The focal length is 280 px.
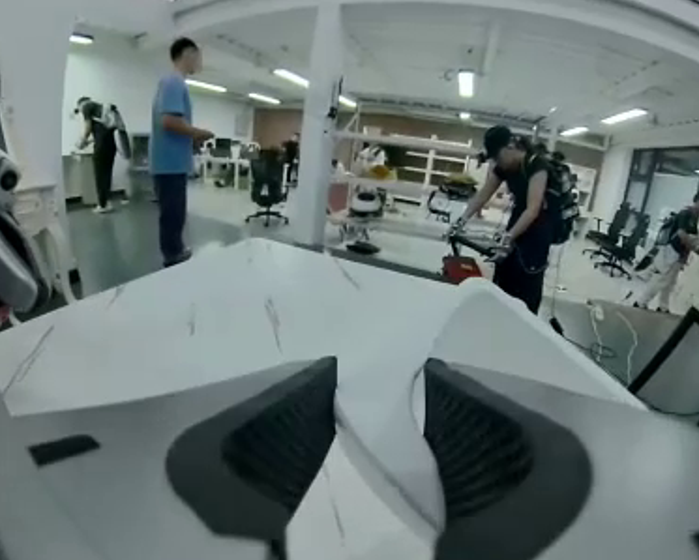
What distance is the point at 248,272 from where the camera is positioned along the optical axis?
0.568 m

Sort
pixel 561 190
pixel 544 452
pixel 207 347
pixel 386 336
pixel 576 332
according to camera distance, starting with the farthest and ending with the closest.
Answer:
pixel 576 332, pixel 561 190, pixel 386 336, pixel 207 347, pixel 544 452

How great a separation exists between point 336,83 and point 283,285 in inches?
93.62

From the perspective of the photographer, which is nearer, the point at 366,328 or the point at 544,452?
the point at 544,452

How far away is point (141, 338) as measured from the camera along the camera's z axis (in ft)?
1.147

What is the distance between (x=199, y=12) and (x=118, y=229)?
8.984 feet

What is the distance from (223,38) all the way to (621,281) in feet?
22.849

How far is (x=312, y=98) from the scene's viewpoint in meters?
2.204

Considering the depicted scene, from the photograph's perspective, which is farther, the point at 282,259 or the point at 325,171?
the point at 325,171

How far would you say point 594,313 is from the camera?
1.928 meters

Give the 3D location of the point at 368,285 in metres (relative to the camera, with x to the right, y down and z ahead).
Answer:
(0.037, 0.012, 0.572)

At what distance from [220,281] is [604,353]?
2258 millimetres

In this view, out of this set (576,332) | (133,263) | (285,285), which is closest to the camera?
(285,285)

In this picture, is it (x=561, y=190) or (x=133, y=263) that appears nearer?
(x=561, y=190)

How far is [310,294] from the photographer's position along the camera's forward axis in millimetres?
517

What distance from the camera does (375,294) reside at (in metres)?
0.541

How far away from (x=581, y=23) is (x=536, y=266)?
1.989 m

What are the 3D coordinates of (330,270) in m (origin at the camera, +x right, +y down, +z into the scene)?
(-0.041, -0.020, 0.623)

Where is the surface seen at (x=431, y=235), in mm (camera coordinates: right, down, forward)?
(715, -379, 2371)

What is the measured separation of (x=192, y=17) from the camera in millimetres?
2359

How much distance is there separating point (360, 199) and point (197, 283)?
2253mm

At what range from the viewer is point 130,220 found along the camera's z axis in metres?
3.069

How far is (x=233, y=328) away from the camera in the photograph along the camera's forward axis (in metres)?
0.406
